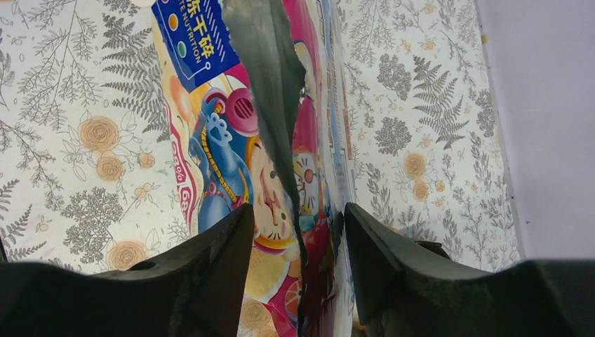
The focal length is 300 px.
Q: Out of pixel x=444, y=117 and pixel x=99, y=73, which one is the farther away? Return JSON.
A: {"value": "pixel x=444, y=117"}
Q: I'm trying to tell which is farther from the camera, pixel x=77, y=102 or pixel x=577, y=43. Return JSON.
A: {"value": "pixel x=577, y=43"}
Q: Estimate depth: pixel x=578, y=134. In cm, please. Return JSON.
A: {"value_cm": 43.4}
